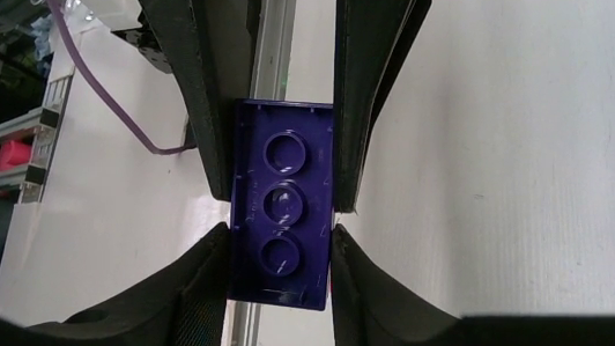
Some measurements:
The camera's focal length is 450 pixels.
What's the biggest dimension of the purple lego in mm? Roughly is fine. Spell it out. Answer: sixty-four millimetres
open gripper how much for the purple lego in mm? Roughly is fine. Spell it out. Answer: thirty-one millimetres
